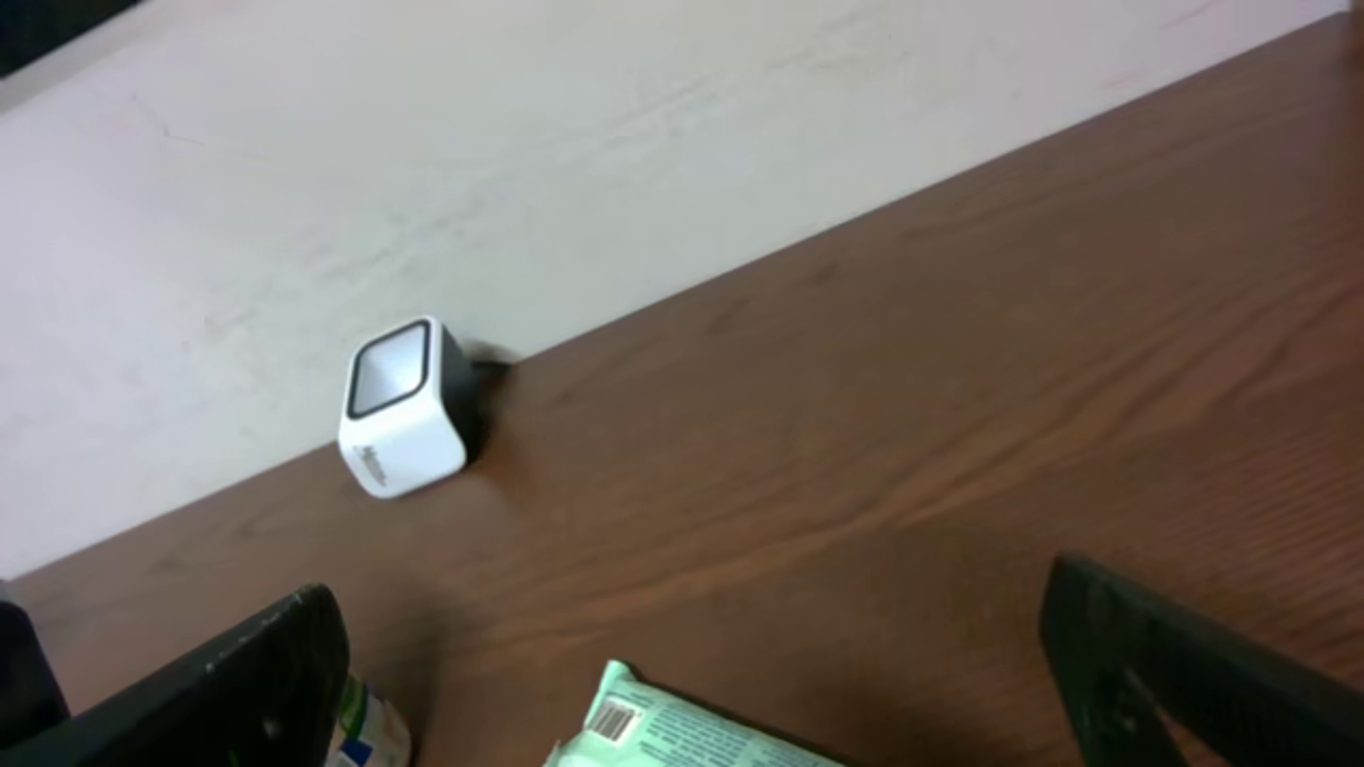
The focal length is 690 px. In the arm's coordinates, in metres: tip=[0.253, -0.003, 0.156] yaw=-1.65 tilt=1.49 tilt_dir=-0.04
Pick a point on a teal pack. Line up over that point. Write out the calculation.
Teal pack: pixel (646, 731)
Going straight down, the gripper lands: below the picture
Error right in the picture ~ -0.072 m
Error up in the picture ~ 0.089 m
Picture right, in the arm's axes = (cos(yaw), sin(yaw)) = (cos(-1.65), sin(-1.65)) = (-0.079, -0.997)
Picture up, in the arm's axes = (-sin(yaw), cos(yaw)) = (0.997, -0.079)
Move = error right * picture right + error up * picture up = -0.072 * (-0.079, -0.997) + 0.089 * (0.997, -0.079) = (0.094, 0.065) m
New position = tip + move = (0.253, -0.003) + (0.094, 0.065) = (0.347, 0.062) m
Distance to move = sqrt(0.094**2 + 0.065**2) = 0.114 m
Already lined up (within 0.02 m)? 0.114 >= 0.02, so no
